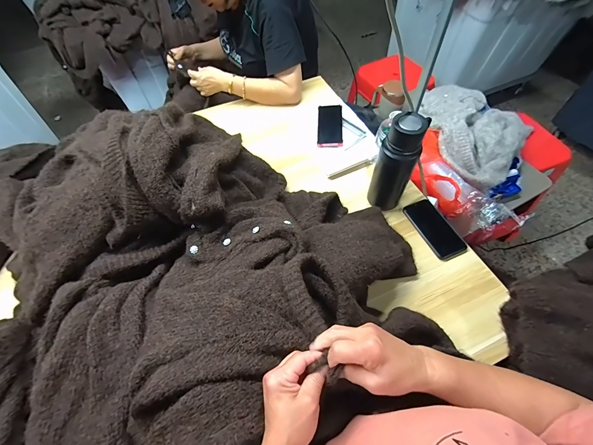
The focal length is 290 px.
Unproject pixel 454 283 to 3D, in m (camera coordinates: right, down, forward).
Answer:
(0.342, 0.132, 0.619)

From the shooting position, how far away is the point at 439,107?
3.196 ft

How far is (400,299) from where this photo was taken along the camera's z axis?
0.61m

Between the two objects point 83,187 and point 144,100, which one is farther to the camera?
point 144,100

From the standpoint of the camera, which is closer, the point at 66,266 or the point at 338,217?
the point at 66,266

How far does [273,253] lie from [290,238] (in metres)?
0.04

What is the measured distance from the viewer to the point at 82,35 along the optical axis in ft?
3.43

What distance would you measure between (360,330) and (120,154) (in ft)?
1.66

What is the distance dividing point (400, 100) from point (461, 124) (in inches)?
10.66

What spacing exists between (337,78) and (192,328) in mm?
2095

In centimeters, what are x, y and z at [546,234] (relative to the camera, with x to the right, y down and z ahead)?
(122.2, 5.8, 139.5)

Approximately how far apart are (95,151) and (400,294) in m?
0.68

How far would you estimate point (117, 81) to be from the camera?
1.25 m

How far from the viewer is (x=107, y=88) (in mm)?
1396

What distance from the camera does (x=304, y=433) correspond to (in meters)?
0.28

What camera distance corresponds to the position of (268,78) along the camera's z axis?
0.90m

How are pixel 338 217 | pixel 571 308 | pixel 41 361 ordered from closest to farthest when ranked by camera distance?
1. pixel 41 361
2. pixel 571 308
3. pixel 338 217

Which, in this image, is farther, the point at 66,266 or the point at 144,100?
the point at 144,100

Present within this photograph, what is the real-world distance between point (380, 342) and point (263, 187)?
1.636ft

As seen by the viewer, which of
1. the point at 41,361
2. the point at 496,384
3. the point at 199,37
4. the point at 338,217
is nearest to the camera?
the point at 496,384

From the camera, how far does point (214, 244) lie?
0.54 meters

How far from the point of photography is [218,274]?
48.5cm

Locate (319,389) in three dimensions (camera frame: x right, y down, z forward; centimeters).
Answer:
(2.5, 18.1, 31.0)
